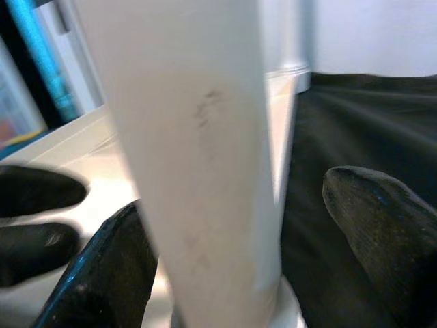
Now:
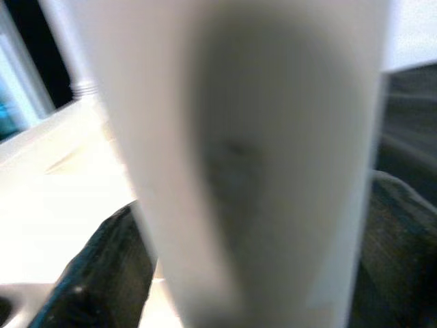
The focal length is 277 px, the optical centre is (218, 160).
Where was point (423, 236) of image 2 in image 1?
on the gripper
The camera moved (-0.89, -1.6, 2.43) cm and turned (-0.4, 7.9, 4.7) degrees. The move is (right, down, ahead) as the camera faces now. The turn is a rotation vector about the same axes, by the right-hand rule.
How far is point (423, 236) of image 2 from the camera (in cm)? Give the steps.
Same point in image 1: it moves with the camera, so can't triangulate
Depth by eye ≈ 5.8 cm
